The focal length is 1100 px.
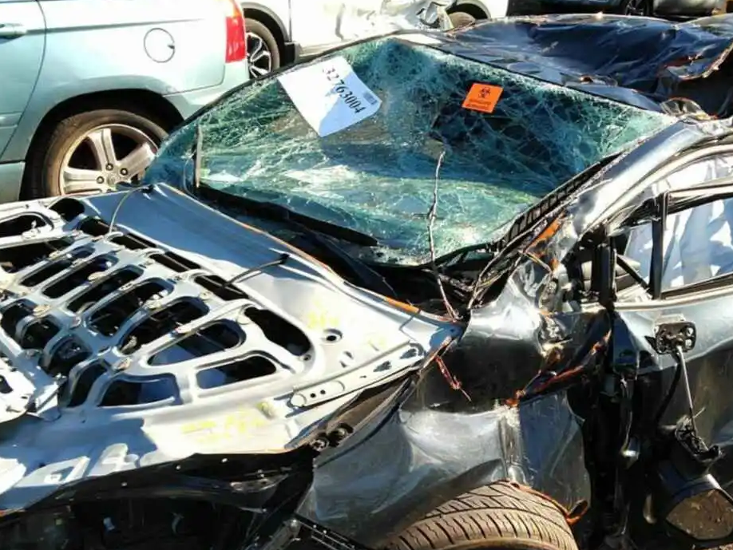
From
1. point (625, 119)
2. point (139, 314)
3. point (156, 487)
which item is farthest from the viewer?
point (625, 119)

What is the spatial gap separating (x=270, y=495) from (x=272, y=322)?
527 millimetres

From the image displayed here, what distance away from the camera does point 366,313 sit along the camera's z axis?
2.92 metres

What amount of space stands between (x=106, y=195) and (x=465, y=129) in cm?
130

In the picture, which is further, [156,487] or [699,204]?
[699,204]

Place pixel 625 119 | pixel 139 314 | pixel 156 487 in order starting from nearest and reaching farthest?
pixel 156 487 → pixel 139 314 → pixel 625 119

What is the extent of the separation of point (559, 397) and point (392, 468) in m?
0.59

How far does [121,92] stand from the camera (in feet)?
21.2

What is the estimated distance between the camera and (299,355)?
2.75 metres

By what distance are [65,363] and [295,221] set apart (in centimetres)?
89

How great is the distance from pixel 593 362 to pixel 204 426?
1154mm

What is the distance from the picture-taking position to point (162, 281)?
122 inches

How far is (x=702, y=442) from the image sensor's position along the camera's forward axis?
314 centimetres

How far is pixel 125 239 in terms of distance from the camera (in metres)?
3.51

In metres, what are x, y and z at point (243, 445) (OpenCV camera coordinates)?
(-0.28, 0.38, 2.46)

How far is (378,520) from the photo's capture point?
2.67 m

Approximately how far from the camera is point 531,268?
3.02m

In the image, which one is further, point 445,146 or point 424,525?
point 445,146

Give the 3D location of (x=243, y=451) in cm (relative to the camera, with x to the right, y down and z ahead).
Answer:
(-27, 39, 245)

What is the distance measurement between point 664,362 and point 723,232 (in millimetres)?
679

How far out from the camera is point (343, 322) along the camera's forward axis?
2.87 m

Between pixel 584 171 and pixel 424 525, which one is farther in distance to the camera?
pixel 584 171

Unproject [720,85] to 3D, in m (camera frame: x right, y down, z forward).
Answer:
(1.17, -0.62, 3.66)
